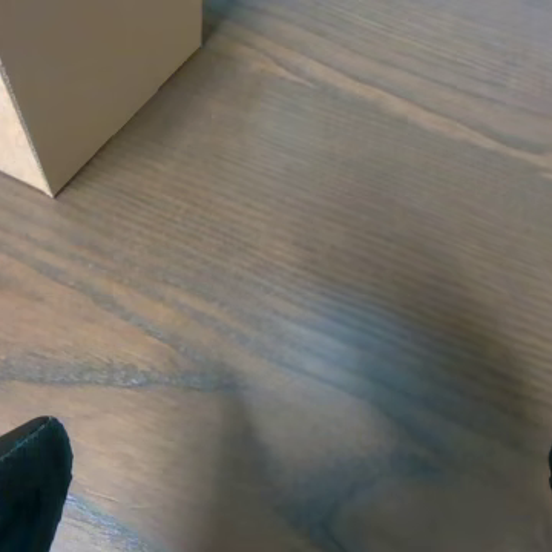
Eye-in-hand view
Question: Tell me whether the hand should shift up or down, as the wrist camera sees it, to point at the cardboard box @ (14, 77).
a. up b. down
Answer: a

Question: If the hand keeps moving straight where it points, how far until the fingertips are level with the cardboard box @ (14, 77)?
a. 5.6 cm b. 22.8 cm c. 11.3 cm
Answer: c

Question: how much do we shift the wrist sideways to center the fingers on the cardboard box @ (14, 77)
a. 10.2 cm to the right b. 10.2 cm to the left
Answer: b

